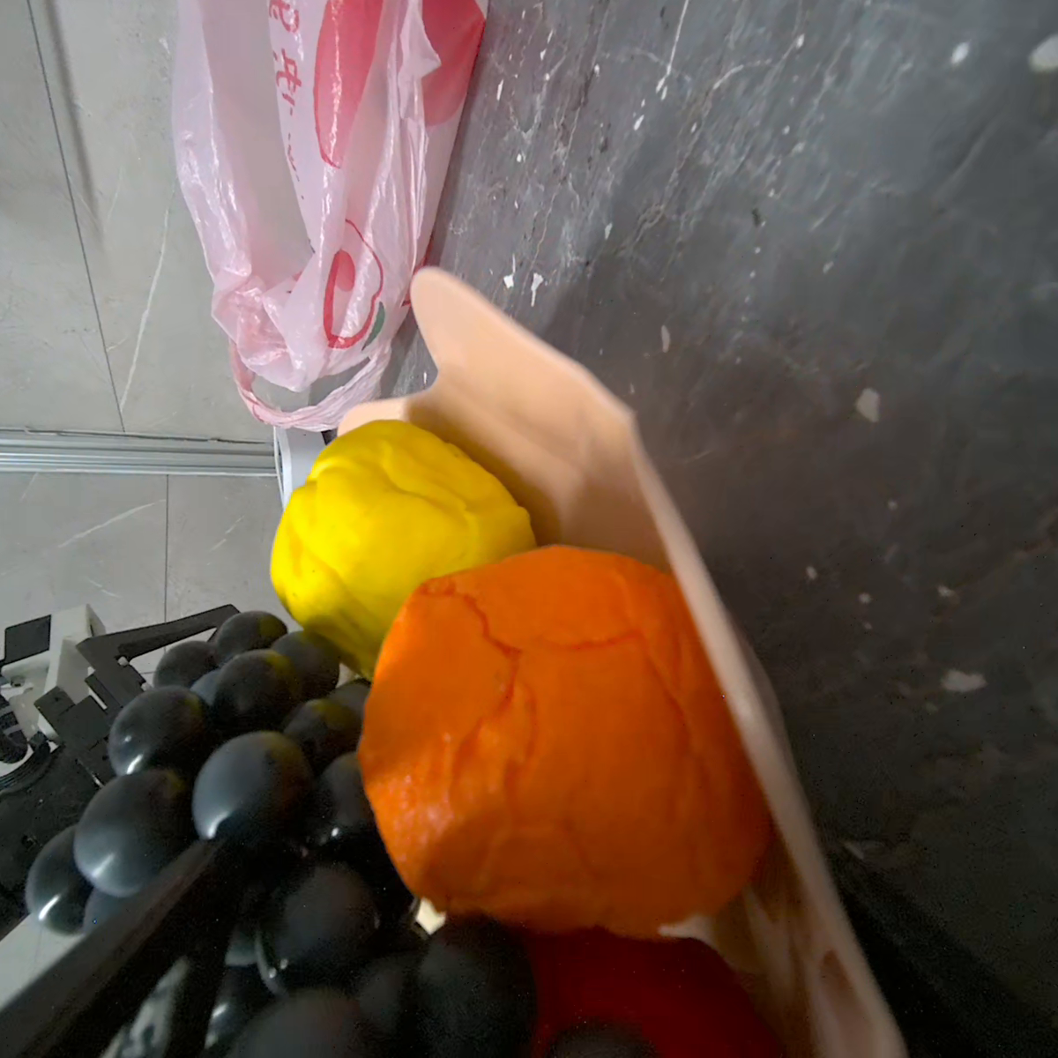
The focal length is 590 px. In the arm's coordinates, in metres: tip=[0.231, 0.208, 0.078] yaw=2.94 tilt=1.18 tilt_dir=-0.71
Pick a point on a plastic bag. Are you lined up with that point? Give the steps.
Plastic bag: pixel (319, 90)
Where the gripper would land, going straight down: (809, 785)
Error right in the picture ≈ -0.167 m
Error up in the picture ≈ 0.217 m
Picture right, in the arm's axes = (cos(yaw), sin(yaw)) = (cos(2.94), sin(2.94)) = (-0.980, 0.200)
Picture up, in the arm's axes = (-sin(yaw), cos(yaw)) = (-0.200, -0.980)
Move = error right × picture right + error up × picture up = -0.167 × (-0.980, 0.200) + 0.217 × (-0.200, -0.980) = (0.120, -0.246) m
New position = tip + move = (0.231, 0.208) + (0.120, -0.246) = (0.351, -0.038) m
Distance to move = √(0.120² + (-0.246)²) = 0.274 m
Lined up (within 0.02 m)? 0.274 ≥ 0.02, so no
